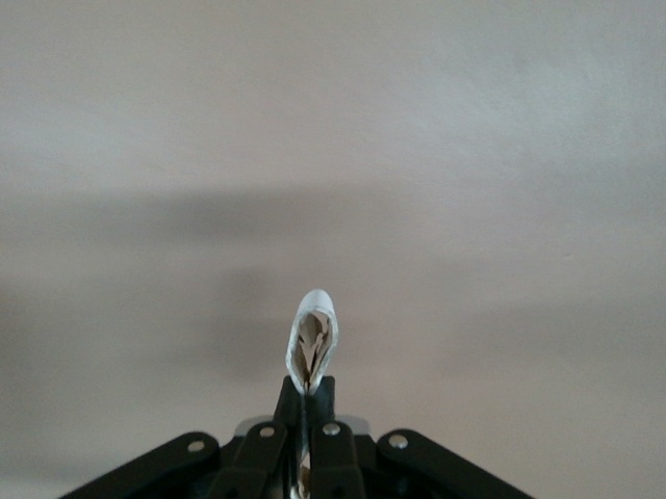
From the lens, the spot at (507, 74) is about 0.218m away.
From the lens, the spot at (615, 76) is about 0.215m away.
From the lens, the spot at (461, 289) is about 0.245m away.
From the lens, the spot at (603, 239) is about 0.233m away.
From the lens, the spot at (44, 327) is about 0.271m away.
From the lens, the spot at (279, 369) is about 0.264m away.
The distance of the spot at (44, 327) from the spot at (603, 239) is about 0.361m.
